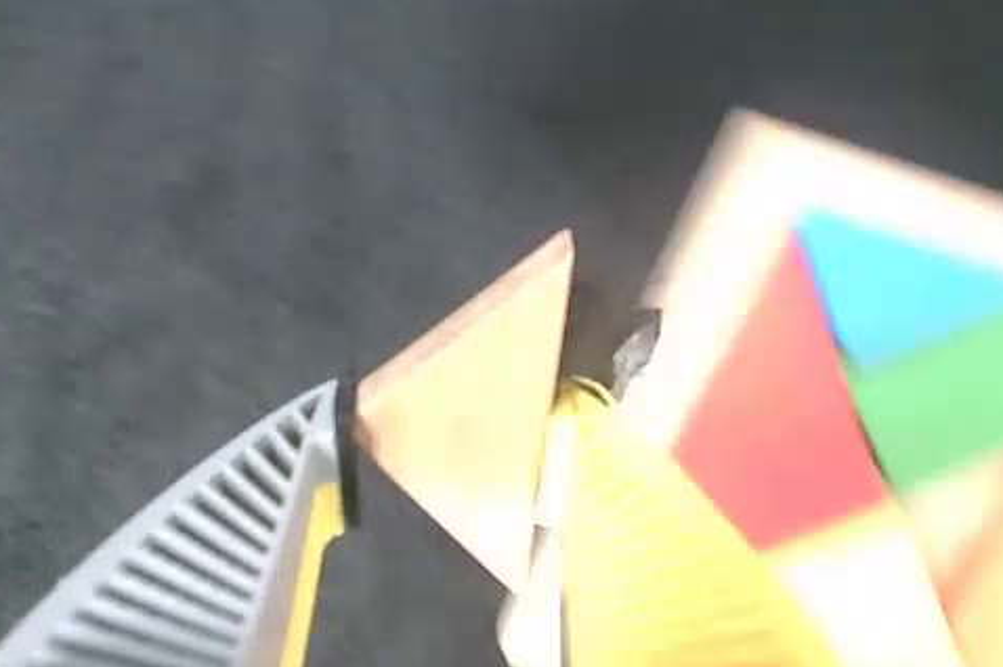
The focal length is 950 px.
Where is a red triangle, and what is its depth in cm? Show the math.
Position in the image: (773, 443)
Opposite edges: (685, 426), (842, 372)
Apparent size = sqrt((842 - 685)^2 + (426 - 372)^2) = 166 px
Real size: about 3.0 cm
Depth = focal length * real size / apparent size = 950 * 3.0 / 166 = 17.2 cm
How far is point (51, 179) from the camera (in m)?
0.166
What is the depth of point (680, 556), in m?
0.096
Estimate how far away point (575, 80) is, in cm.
16.0
